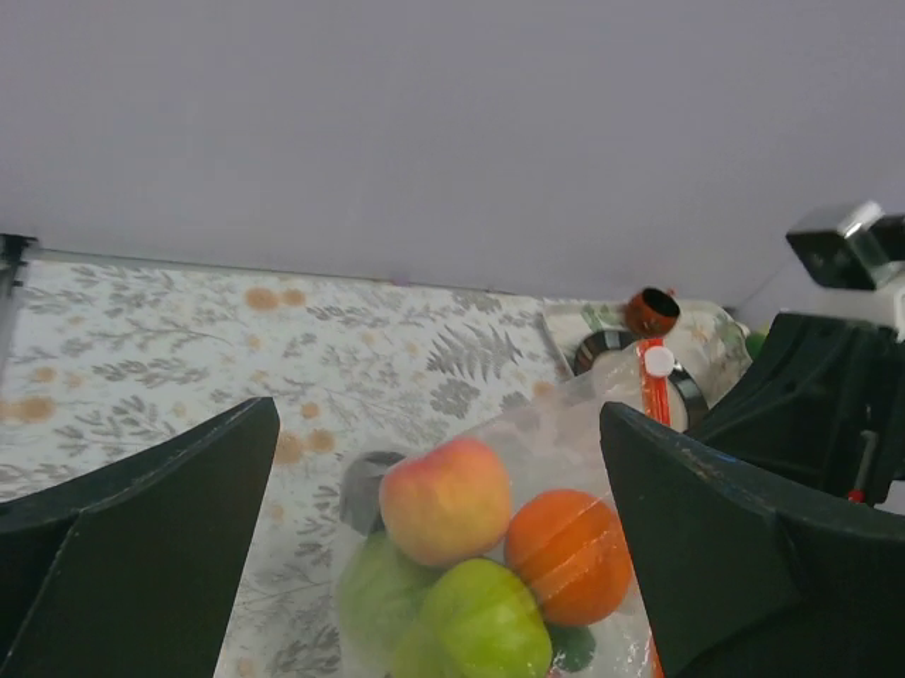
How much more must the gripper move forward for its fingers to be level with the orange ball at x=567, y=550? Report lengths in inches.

1.0 inches.

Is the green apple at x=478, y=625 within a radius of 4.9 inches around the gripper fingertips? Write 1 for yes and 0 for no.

0

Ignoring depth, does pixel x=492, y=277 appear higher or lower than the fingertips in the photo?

Higher.

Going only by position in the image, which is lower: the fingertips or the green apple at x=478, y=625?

The green apple at x=478, y=625.

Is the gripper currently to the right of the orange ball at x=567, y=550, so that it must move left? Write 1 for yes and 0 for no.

0

